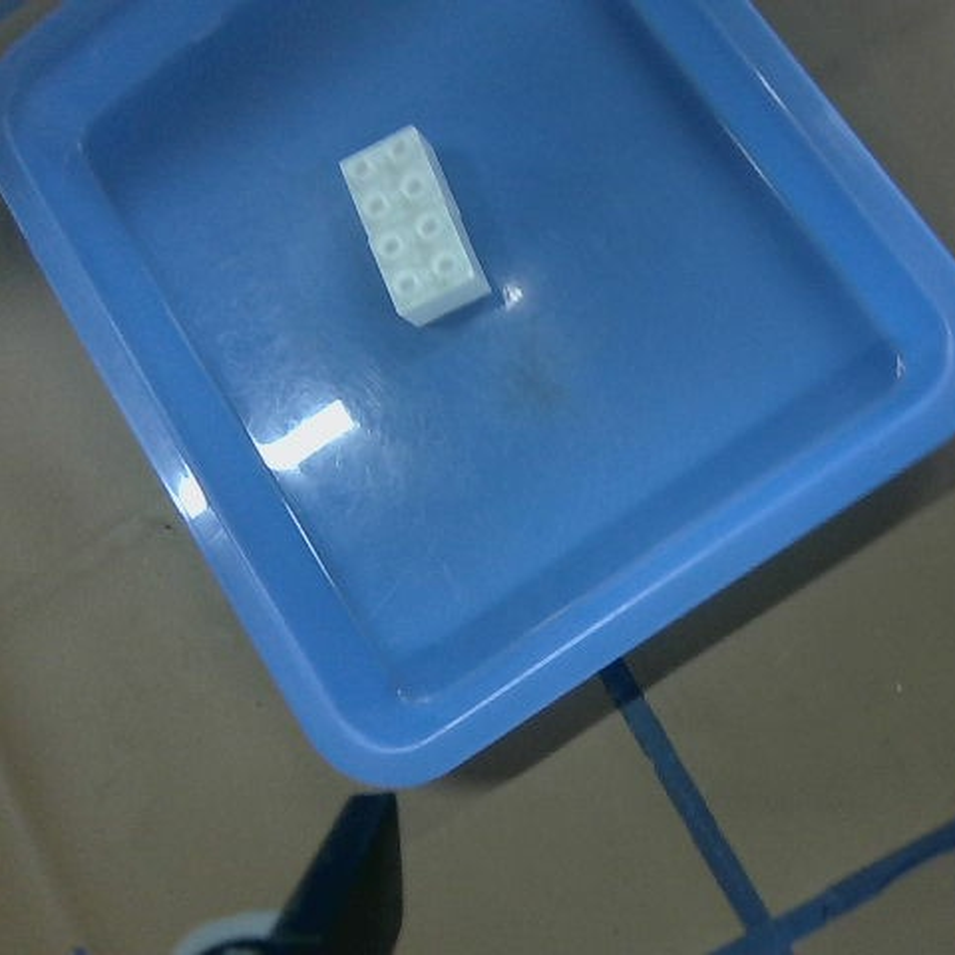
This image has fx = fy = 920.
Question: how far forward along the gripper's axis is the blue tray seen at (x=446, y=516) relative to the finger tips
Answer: 18.1 centimeters

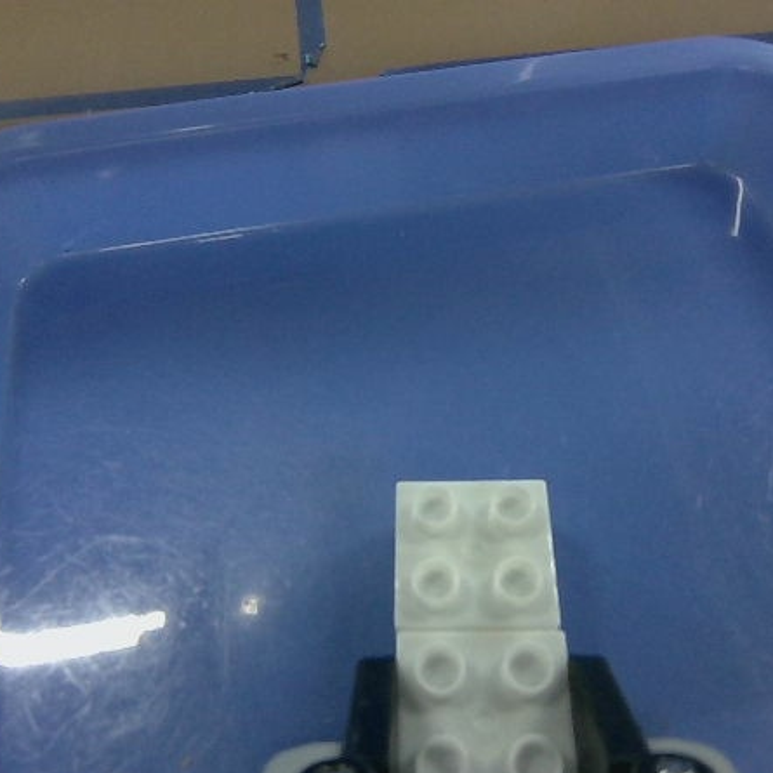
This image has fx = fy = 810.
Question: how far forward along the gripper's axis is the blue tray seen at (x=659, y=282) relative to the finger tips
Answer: 7.3 centimeters

